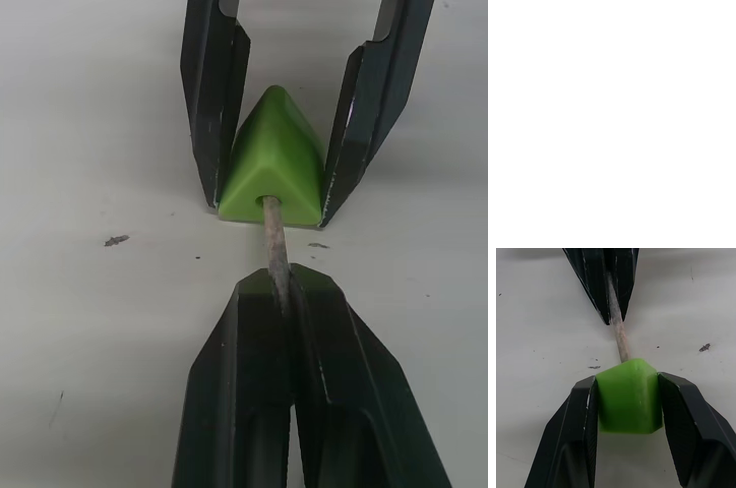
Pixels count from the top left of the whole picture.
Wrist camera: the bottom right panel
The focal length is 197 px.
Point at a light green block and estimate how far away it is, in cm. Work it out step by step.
Pixel: (628, 395)
Endpoints: (626, 361), (631, 433)
Size in the image = sqrt((631 - 626)^2 + (433 - 361)^2) = 72 px
True size ≈ 3.0 cm
Depth = focal length * true size / size in the image = 197 * 3.0 / 72 = 8.2 cm
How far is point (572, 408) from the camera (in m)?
0.068
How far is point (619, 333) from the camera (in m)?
0.099
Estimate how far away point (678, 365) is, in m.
0.104
